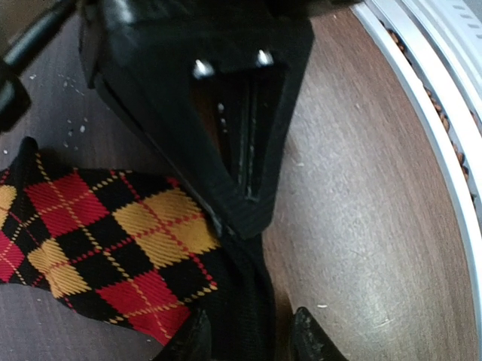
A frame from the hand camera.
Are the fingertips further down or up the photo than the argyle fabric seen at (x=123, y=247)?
The fingertips are further down in the photo.
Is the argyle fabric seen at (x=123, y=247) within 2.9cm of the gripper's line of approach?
no
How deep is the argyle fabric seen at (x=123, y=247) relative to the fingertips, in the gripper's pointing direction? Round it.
Roughly 2cm ahead of the tips.
